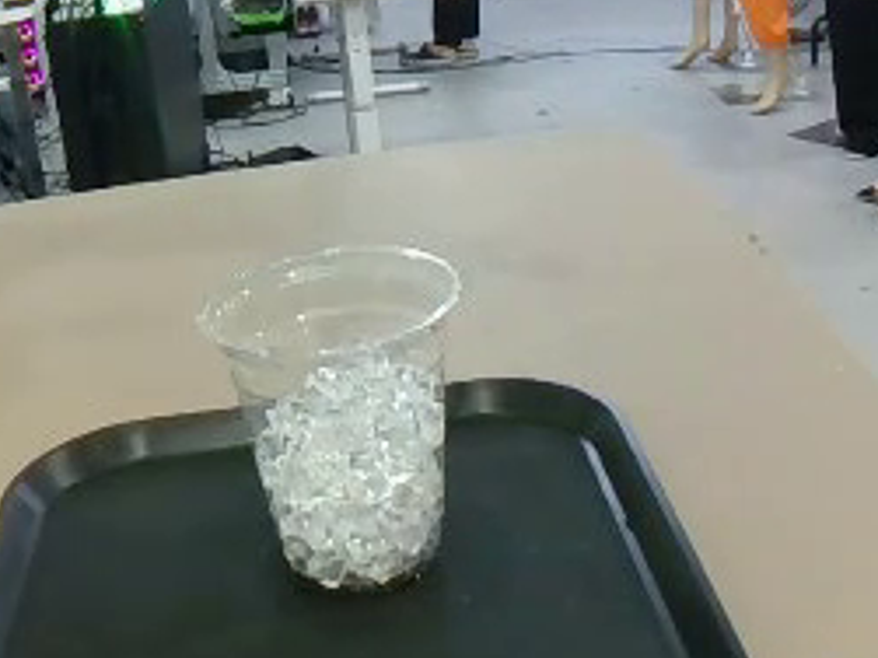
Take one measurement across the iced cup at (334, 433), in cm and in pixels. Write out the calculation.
True size ≈ 11.7 cm
Edges: (334, 250), (334, 589)
Size in the image = 589 - 250 = 339 px
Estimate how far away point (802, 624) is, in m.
0.378
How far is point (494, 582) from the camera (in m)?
0.428
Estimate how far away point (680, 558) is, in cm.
41.0
